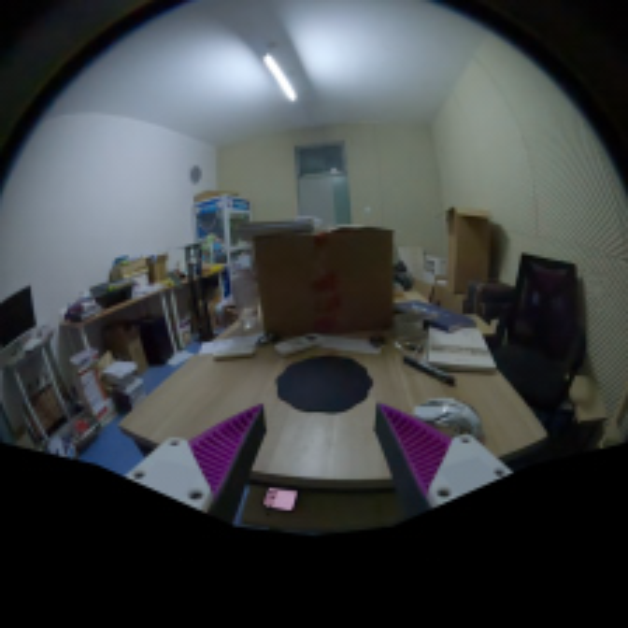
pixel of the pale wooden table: (211,393)
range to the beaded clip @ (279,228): can't see any beaded clip
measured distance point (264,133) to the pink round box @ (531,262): not found
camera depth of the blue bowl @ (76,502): no blue bowl in this image
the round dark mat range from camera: 0.49 metres
